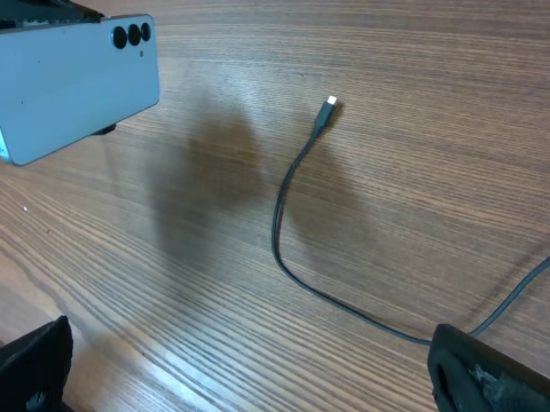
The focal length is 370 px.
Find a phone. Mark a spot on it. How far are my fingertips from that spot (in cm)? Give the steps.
Where the fingertips would meet: at (249, 341), depth ≈ 9.5 cm
Phone: at (64, 76), depth ≈ 22.4 cm
Ahead = object depth − fingertip depth = 22.4 − 9.5 = 12.9 cm
Right of the fingertips ≈ -11.3 cm
Down from the fingertips ≈ -11.3 cm
Distance = √(ahead² + right² + down²) = √(12.9² + (-11.3)² + (-11.3)²) = 20.5 cm
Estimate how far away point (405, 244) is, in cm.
31.0
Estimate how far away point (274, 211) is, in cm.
36.7
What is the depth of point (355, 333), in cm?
31.8
